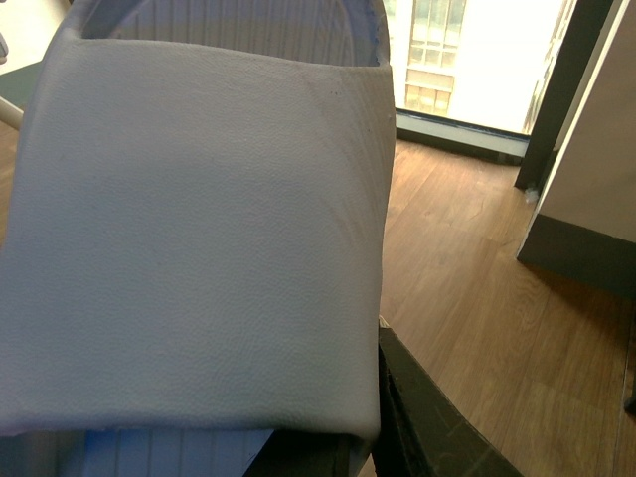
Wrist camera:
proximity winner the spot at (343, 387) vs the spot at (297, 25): the spot at (343, 387)
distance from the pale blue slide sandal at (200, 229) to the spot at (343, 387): 36 millimetres
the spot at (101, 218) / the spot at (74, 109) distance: 23 millimetres
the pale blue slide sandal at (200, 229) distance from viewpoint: 65 millimetres
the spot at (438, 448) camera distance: 60 millimetres
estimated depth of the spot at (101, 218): 65 millimetres
